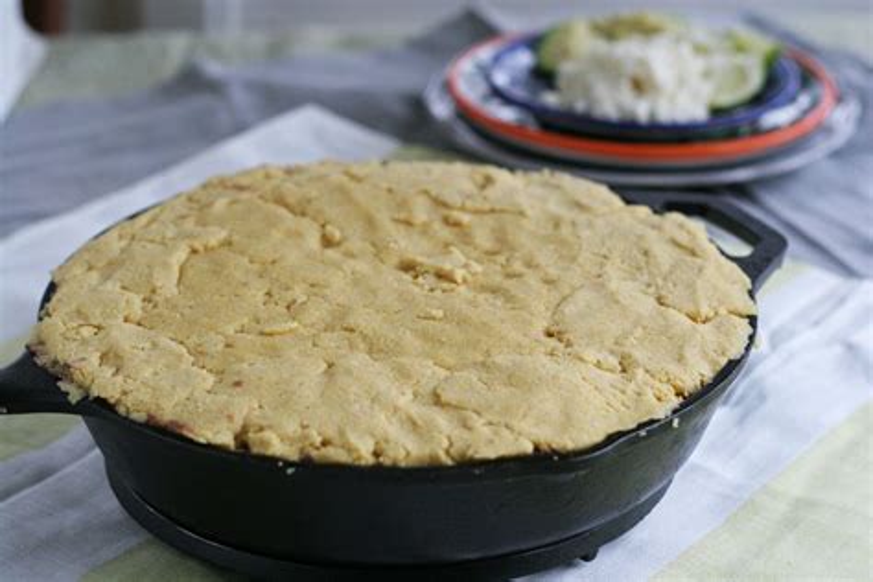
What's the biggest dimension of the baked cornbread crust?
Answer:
290 mm
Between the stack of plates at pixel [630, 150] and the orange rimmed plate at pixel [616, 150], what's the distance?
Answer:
8 mm
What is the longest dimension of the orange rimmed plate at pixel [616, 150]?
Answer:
193 mm
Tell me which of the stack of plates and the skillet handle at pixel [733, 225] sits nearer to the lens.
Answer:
The skillet handle
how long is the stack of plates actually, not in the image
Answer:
232 mm
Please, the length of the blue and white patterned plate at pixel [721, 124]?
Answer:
173 mm
